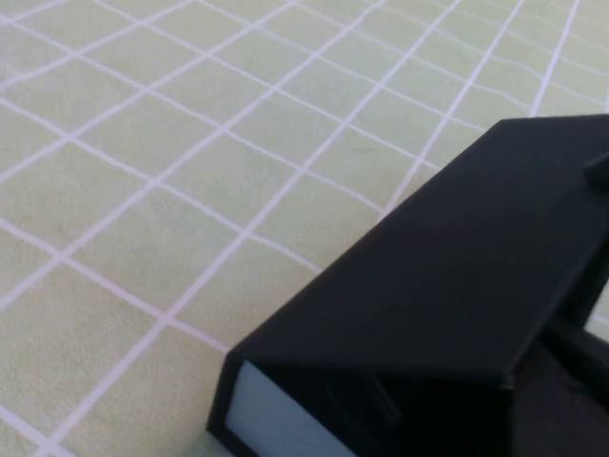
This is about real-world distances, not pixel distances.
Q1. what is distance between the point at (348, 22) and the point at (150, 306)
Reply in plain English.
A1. Between the point at (348, 22) and the point at (150, 306), the distance is 24.4 centimetres.

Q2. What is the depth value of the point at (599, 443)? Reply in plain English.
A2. The range from the camera to the point at (599, 443) is 6.8 centimetres.

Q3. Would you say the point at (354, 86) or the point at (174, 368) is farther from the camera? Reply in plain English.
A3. Of the point at (354, 86) and the point at (174, 368), the one with the larger depth is the point at (354, 86).

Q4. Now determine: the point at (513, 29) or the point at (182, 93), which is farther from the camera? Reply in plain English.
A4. Between the point at (513, 29) and the point at (182, 93), the one lying at greater depth is the point at (513, 29).

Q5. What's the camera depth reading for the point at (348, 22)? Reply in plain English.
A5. Relative to the camera, the point at (348, 22) sits at a depth of 35.2 centimetres.

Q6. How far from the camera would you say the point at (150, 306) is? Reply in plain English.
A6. Measured from the camera, the point at (150, 306) is 17.7 centimetres away.

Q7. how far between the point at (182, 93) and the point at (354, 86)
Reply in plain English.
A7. Measured point to point, the point at (182, 93) and the point at (354, 86) are 9.1 centimetres apart.

